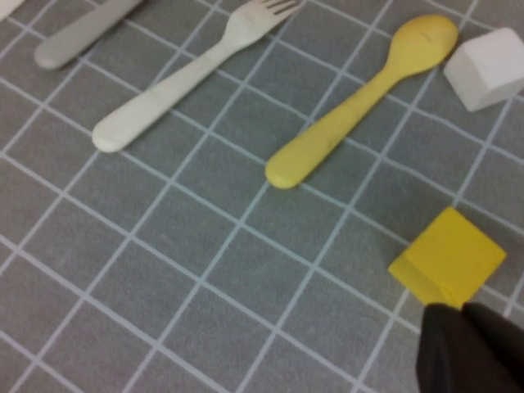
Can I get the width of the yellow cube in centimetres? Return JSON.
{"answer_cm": 4.7}
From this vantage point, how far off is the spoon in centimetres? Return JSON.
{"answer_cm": 29.7}
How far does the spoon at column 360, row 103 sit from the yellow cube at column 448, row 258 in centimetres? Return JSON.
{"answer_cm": 11.0}
